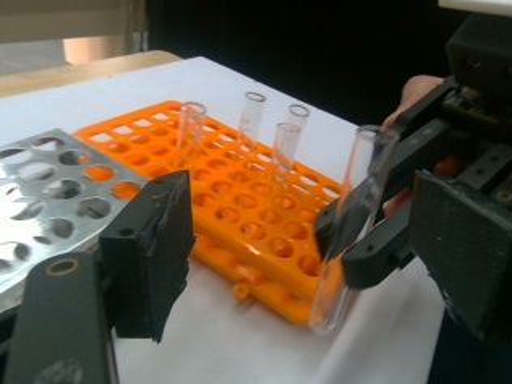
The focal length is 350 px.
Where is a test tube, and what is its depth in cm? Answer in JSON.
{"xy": [376, 140], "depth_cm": 12.3}
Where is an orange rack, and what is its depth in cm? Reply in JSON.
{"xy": [255, 245], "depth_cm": 22.7}
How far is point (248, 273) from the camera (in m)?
0.244
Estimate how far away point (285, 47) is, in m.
1.243
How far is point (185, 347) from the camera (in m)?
0.216
